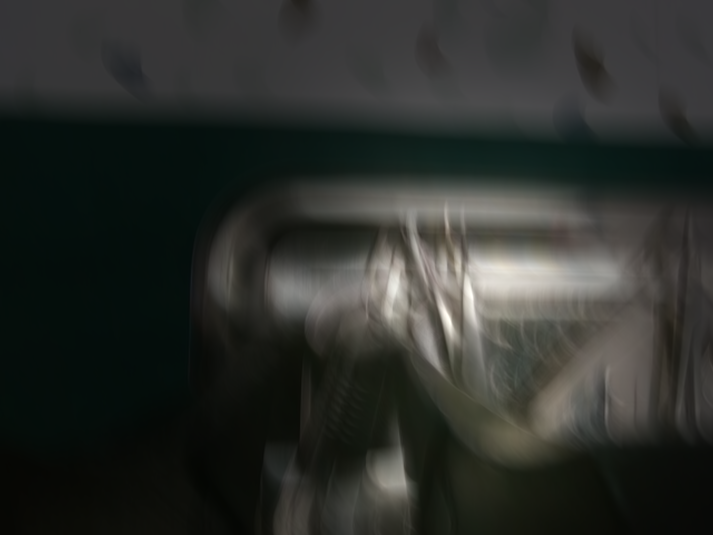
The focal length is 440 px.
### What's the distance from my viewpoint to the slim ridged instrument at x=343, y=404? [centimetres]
14.3 cm

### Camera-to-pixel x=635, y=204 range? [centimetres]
15.9 cm

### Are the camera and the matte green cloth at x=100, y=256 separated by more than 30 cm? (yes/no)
No

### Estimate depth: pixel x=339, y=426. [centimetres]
14.1 cm

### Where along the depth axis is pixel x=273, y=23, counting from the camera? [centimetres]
15.9 cm

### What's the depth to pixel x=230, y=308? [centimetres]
14.9 cm

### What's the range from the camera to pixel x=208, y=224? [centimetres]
15.2 cm

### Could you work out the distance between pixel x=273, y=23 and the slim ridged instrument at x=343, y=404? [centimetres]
13.8 cm

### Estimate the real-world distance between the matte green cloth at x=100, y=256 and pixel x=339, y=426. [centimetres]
10.0 cm

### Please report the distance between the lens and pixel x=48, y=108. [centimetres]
15.0 cm

